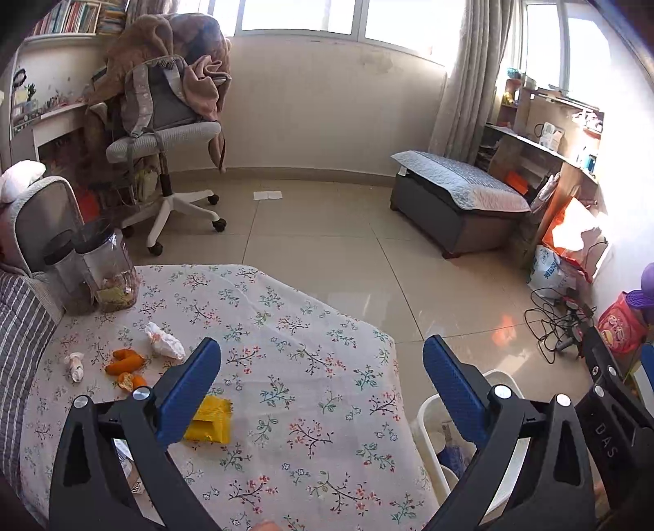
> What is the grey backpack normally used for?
It is used for carrying belongings on your back.
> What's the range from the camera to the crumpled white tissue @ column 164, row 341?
Roughly 31.1 cm.
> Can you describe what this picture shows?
A bright, lived-in room with a flower-patterned cloth holding crumpled tissues and a yellow wrapper in front, a white bin beside it, and an office chair, a storage ottoman and a cluttered desk near the windows.
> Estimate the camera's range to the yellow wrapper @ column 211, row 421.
Roughly 23.6 cm.
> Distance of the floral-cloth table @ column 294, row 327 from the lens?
Roughly 41.3 cm.
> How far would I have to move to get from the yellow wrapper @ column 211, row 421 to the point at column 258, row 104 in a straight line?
Roughly 169.3 cm.
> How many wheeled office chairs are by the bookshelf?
Just one.
